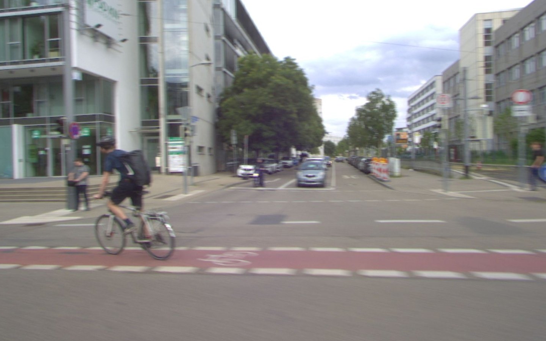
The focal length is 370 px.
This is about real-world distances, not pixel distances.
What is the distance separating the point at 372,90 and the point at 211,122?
14627mm

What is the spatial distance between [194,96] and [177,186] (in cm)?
835

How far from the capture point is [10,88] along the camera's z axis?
91.5 feet

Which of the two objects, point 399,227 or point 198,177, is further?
point 198,177

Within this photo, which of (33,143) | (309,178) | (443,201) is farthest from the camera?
(33,143)

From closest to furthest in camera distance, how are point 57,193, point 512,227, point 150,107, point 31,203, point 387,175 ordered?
point 512,227
point 31,203
point 57,193
point 387,175
point 150,107

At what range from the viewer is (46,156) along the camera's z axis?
27.6 meters

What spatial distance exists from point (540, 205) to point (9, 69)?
28585 mm

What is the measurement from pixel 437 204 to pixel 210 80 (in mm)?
24428

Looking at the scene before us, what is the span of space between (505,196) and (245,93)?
21.9 meters

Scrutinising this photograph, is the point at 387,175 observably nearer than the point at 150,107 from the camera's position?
Yes

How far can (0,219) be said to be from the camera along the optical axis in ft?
38.4

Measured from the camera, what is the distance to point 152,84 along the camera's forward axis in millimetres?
29108

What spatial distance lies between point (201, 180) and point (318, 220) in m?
15.1

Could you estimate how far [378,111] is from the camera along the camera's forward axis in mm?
32113

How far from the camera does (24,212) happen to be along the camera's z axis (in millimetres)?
12851

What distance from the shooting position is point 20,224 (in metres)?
10.9

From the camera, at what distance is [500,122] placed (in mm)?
44293

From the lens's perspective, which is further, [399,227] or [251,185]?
[251,185]

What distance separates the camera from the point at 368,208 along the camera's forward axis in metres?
11.3

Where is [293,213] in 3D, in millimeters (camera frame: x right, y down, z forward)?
(606, 1211, 10995)

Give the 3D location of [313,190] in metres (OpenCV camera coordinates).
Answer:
(2.11, 0.98, 19.33)

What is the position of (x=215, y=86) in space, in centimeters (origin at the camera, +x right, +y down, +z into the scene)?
(-599, -848, 3868)
